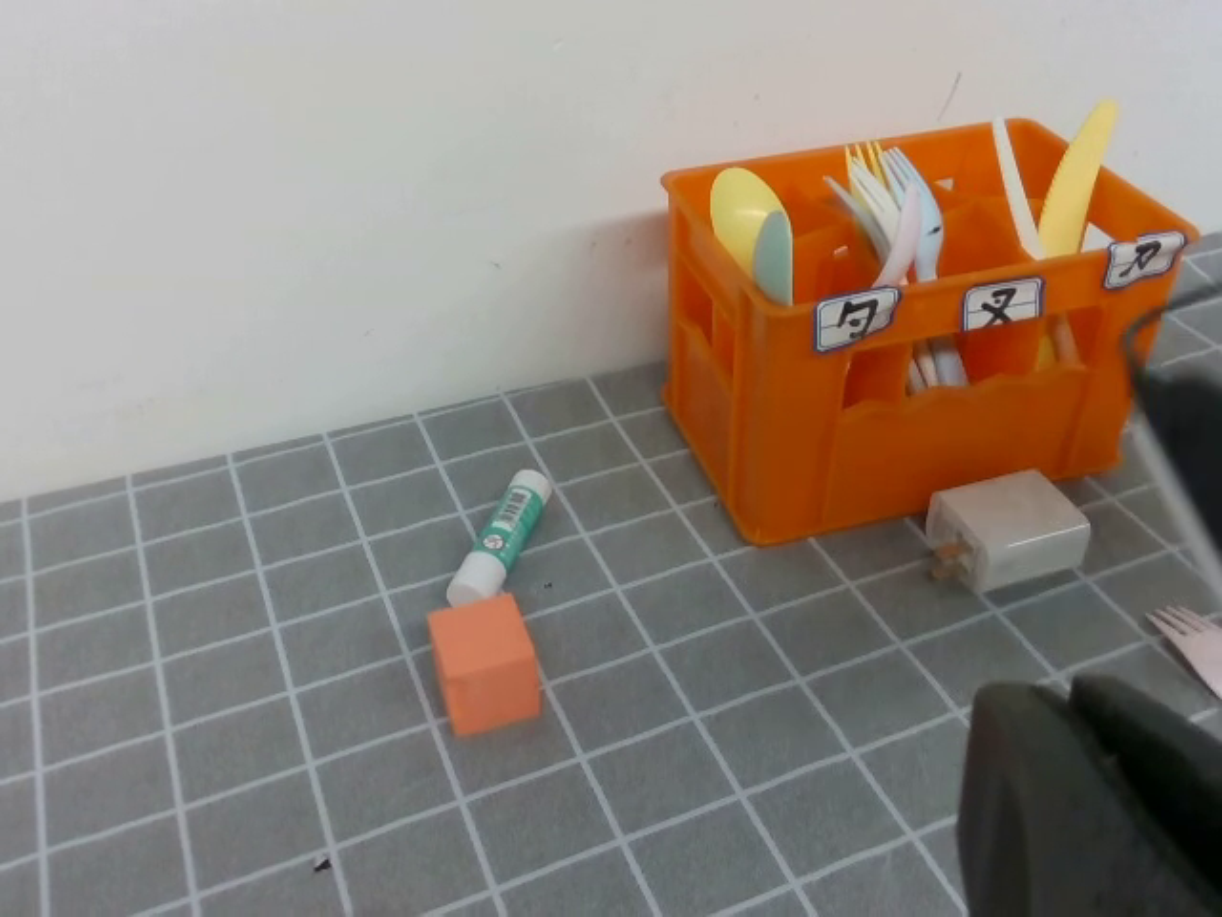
The small orange cube is approximately four centimetres in width.
From the lens, the small orange cube is about forty-six centimetres away.
In this image, the depth of the white charger block is roughly fifty-two centimetres.
